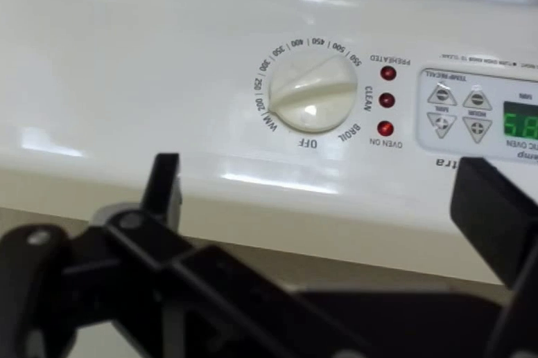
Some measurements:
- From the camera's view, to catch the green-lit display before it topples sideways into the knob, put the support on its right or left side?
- Left.
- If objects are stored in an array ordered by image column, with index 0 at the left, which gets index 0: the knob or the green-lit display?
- The knob.
